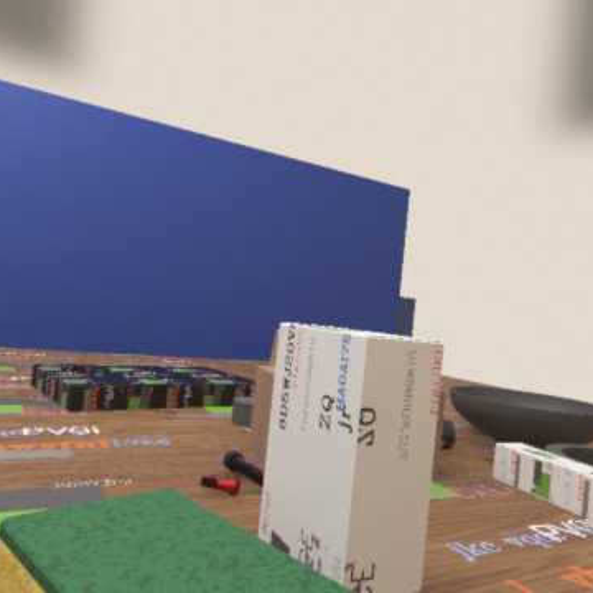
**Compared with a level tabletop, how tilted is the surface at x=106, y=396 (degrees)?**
90°

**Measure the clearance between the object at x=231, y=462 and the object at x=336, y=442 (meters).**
0.067 m

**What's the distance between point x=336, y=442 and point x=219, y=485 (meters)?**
0.147 m

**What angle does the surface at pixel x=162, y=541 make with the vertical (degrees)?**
90°

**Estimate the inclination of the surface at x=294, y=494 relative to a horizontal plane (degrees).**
90°

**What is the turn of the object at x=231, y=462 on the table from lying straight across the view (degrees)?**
56°

